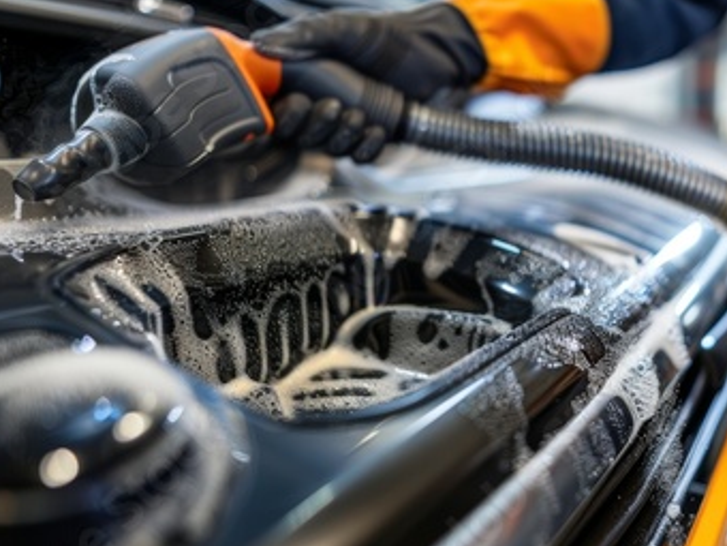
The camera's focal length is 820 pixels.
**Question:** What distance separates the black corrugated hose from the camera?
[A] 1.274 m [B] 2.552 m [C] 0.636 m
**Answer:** C

